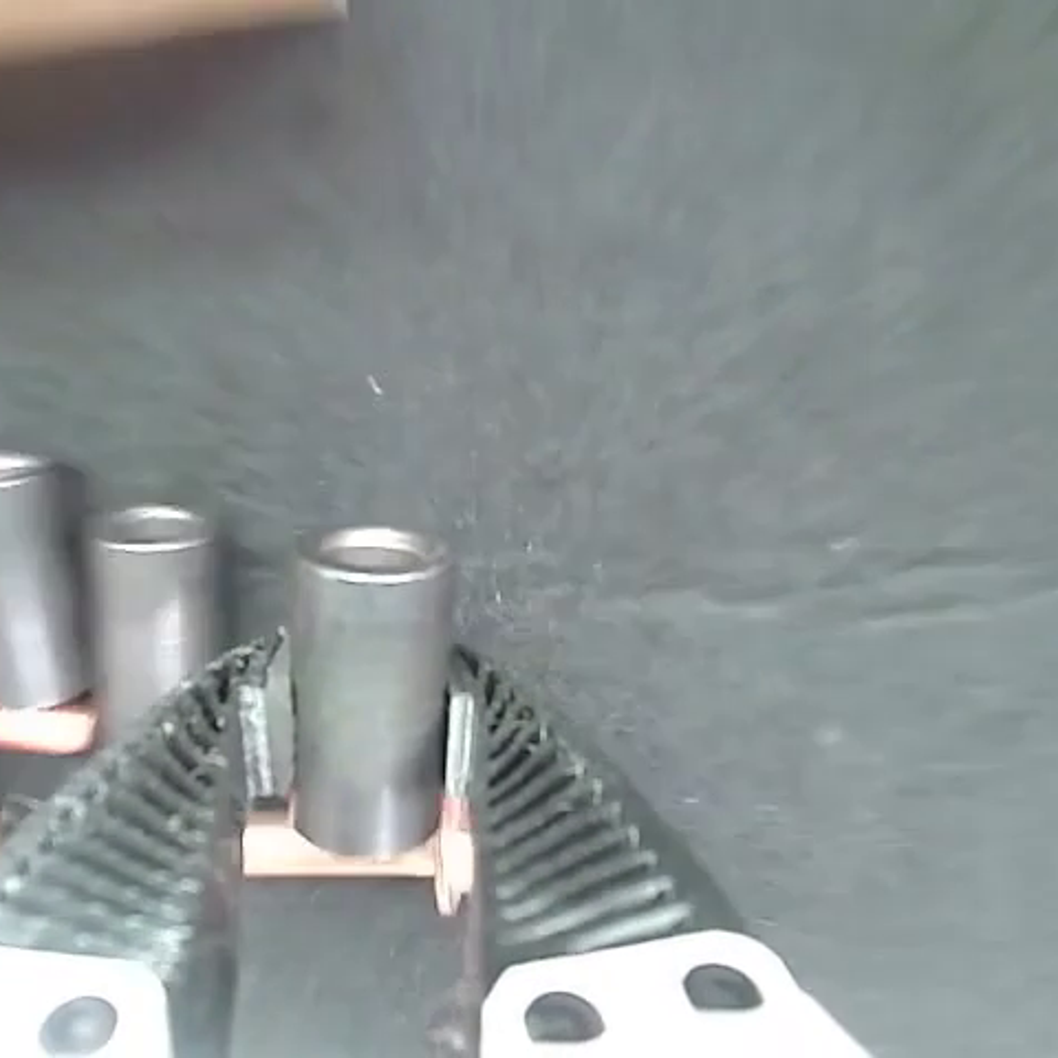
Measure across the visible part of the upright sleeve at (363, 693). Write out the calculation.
Real size: about 1.8 cm
Endpoints: (294, 693), (444, 693)
Apparent size = 444 - 294 = 150 px
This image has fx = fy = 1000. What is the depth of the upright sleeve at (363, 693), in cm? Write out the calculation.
Depth = focal length * real size / apparent size = 1000 * 1.8 / 150 = 12.0 cm
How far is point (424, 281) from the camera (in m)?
0.143
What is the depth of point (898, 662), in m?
0.160
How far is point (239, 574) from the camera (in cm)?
16.0
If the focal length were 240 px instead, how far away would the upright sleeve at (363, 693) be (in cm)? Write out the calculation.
Depth = focal length * real size / apparent size = 240 * 1.8 / 150 = 2.9 cm
